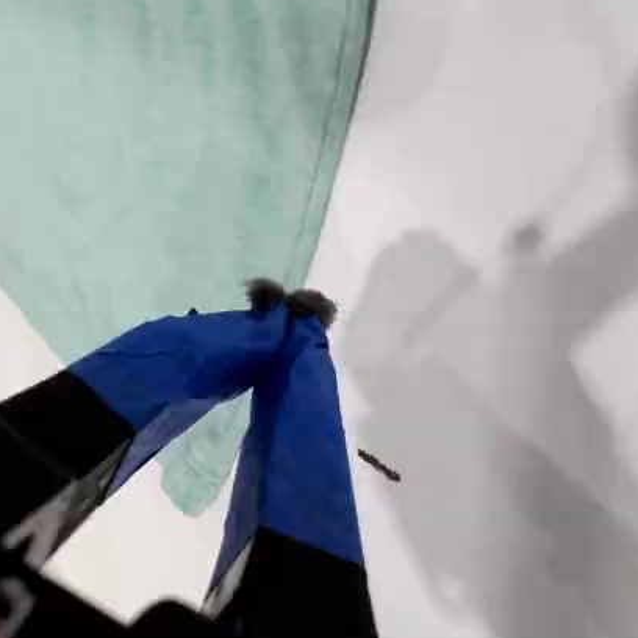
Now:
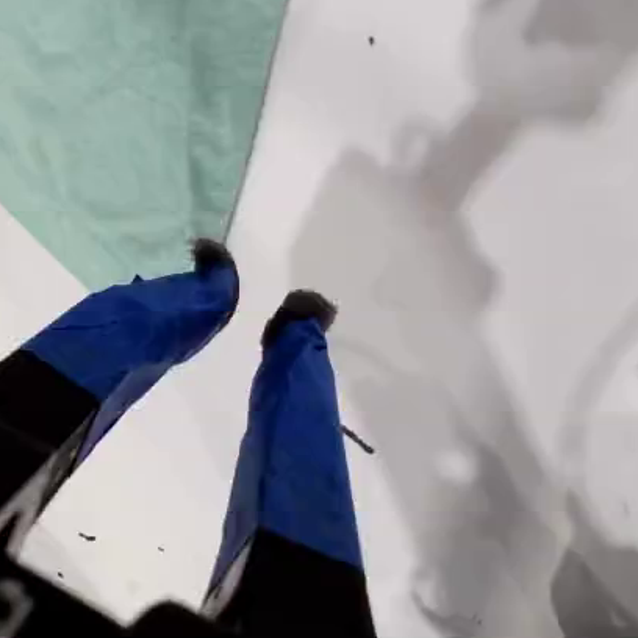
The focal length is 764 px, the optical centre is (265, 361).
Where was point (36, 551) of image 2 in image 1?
out of view
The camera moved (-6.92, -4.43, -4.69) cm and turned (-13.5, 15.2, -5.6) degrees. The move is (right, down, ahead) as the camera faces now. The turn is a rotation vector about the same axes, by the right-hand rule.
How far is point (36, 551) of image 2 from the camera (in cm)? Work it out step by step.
Same point in image 1: out of view, so can't triangulate
Estimated depth ≈ 40.1 cm
